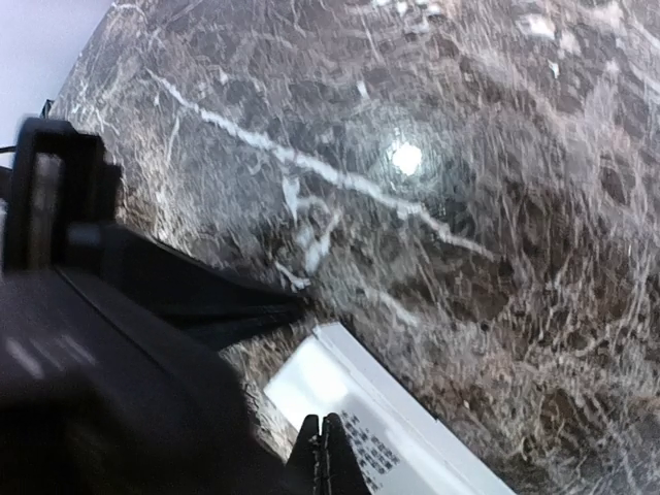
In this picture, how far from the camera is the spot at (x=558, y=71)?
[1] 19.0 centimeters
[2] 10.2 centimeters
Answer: 2
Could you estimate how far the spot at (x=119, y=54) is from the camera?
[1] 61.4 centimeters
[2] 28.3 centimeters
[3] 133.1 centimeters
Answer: 2
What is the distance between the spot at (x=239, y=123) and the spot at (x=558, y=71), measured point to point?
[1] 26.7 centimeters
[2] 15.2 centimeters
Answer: 2
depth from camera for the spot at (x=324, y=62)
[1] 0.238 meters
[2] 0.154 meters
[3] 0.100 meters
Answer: 2
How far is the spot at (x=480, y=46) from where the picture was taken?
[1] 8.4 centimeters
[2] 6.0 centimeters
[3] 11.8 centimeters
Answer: 3
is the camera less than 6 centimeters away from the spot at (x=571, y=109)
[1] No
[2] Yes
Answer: 1
